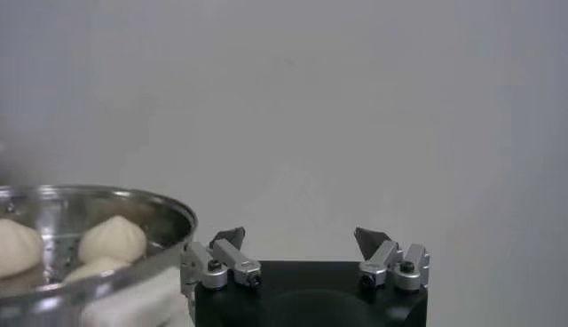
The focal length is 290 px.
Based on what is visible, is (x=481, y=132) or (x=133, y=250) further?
(x=481, y=132)

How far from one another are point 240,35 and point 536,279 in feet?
2.033

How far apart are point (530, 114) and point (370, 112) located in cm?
20.9

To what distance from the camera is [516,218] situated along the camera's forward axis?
397mm

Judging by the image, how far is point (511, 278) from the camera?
0.403 metres

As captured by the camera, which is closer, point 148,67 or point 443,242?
point 443,242

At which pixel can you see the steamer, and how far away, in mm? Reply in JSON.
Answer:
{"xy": [134, 207], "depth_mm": 418}

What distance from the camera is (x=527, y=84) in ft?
1.267

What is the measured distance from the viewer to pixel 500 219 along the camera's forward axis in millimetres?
404

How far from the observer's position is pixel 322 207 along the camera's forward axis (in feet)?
1.672

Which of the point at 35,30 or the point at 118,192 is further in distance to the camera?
the point at 35,30

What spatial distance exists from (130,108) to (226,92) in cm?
26.9

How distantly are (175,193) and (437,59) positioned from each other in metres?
0.562

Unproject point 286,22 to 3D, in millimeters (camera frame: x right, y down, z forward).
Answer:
(-2, -262, 535)

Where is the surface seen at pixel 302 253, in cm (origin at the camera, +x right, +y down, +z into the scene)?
(2.7, 16.1, 52.8)

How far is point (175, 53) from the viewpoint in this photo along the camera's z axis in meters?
0.629

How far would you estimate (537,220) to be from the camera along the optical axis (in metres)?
0.388

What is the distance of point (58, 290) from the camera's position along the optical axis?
187mm
